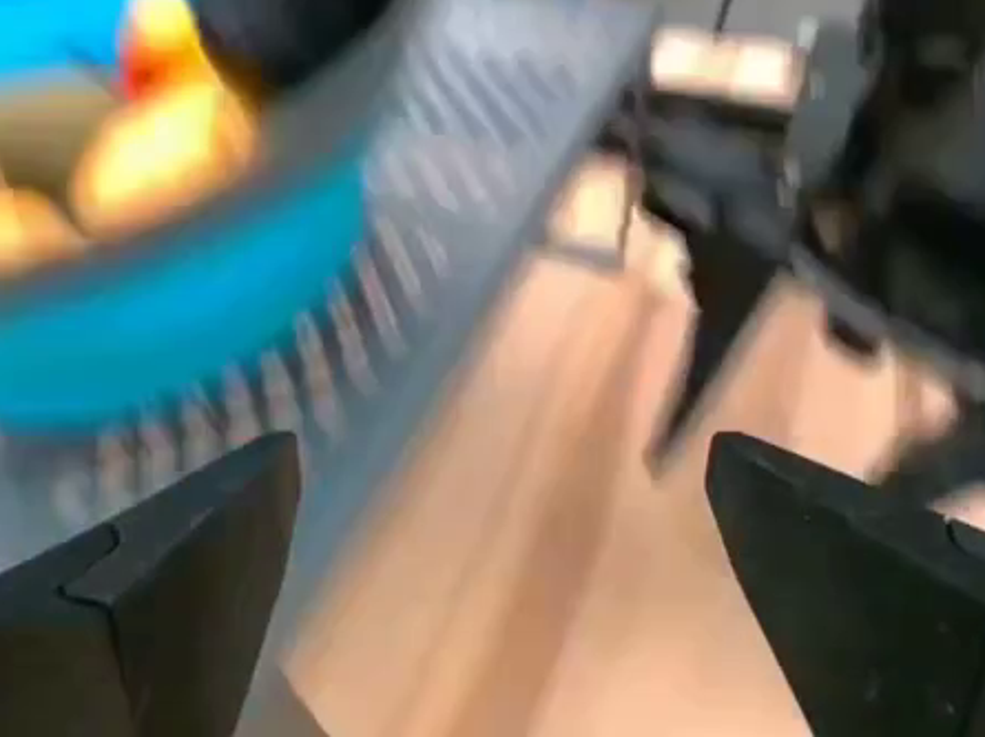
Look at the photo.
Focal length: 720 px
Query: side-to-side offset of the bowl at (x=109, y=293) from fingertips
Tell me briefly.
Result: My estimate is 2.6 inches to the left.
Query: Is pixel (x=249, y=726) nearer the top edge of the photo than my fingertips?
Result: No.
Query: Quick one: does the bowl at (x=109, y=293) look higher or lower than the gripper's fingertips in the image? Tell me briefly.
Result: The bowl at (x=109, y=293) is higher in the image.
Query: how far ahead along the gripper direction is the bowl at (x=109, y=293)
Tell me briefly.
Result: Approx. 0.8 inches.
